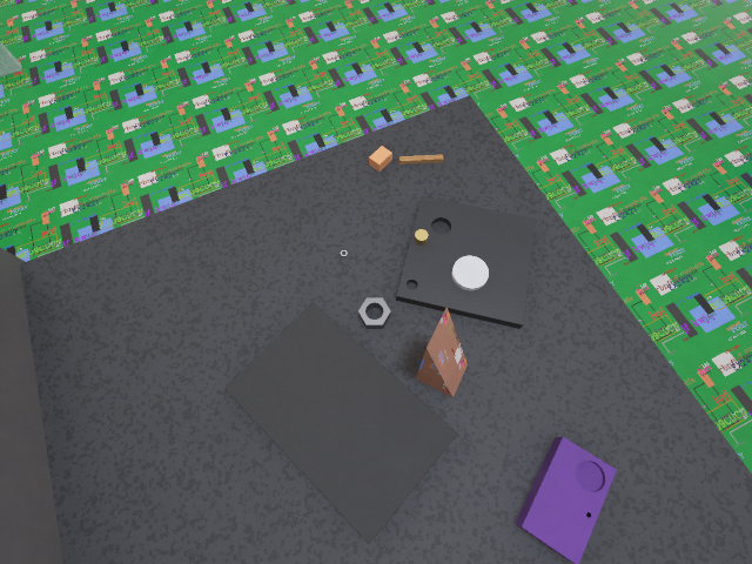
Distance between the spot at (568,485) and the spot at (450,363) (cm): 19.0
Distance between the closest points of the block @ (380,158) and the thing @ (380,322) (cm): 22.7
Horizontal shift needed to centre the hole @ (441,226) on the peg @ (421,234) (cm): 3.9
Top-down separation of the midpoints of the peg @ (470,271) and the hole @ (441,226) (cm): 8.6
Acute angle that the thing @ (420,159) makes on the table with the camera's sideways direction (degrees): 3
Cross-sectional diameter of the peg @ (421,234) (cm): 1.9
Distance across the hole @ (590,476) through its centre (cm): 3.3
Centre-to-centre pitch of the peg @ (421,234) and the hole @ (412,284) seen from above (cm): 7.3
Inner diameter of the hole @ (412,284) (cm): 1.6
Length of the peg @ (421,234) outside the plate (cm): 1.5
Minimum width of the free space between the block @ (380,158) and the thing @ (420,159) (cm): 1.2
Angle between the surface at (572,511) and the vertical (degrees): 90
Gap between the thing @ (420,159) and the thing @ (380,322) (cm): 24.4
